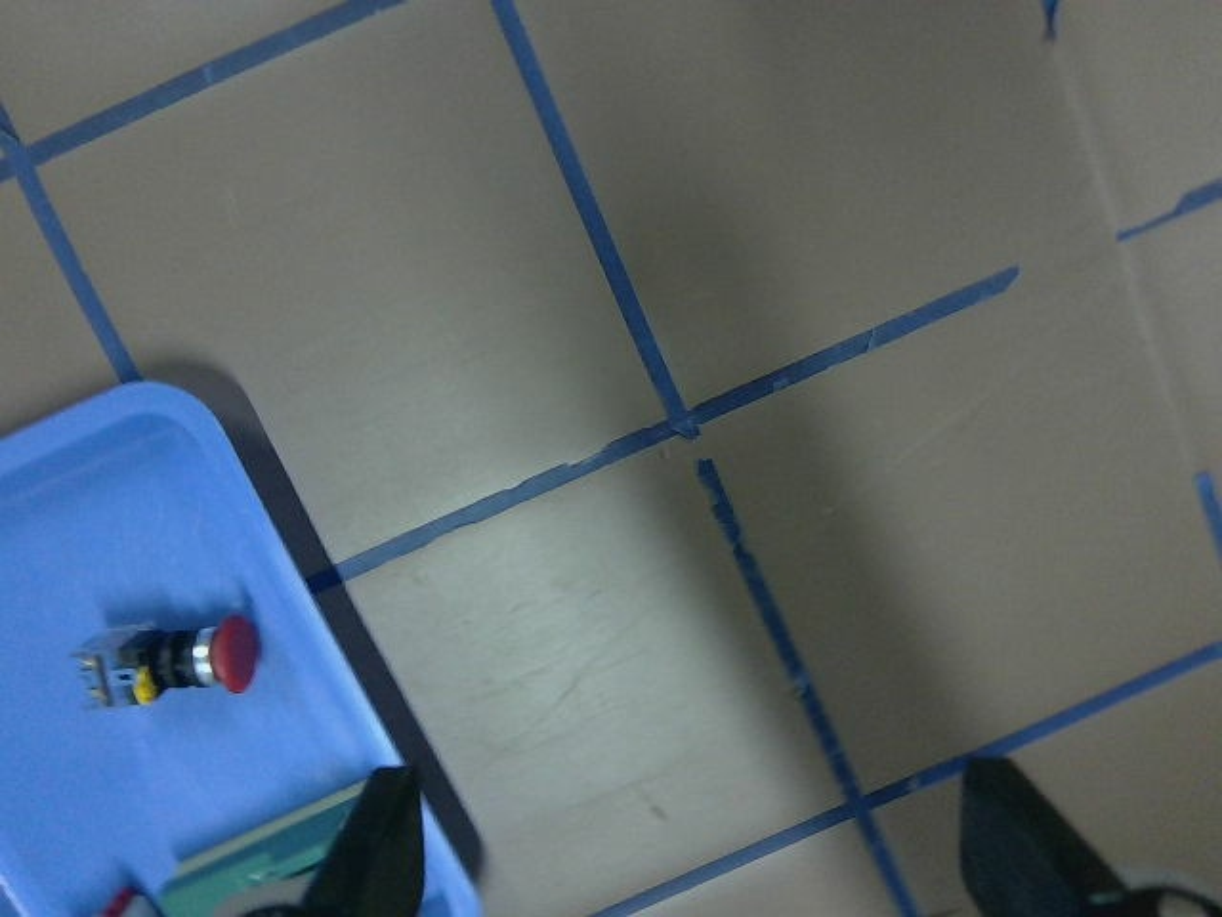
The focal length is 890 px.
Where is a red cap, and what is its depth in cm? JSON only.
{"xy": [235, 640], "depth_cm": 43.0}
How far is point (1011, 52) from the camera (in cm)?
42.0
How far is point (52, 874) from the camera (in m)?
0.462
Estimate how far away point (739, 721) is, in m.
0.485
